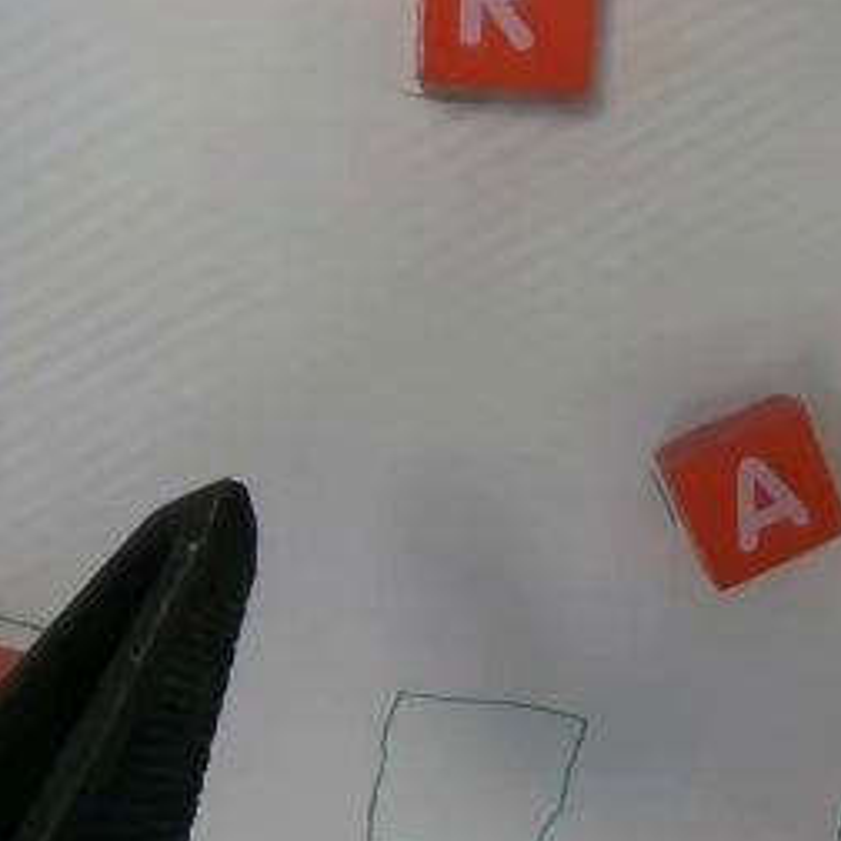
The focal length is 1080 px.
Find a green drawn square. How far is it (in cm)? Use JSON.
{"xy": [535, 772], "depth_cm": 24.1}
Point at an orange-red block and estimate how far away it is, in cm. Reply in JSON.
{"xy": [505, 15], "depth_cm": 18.2}
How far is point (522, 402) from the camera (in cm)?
21.7
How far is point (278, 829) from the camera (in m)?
0.238
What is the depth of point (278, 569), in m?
0.221
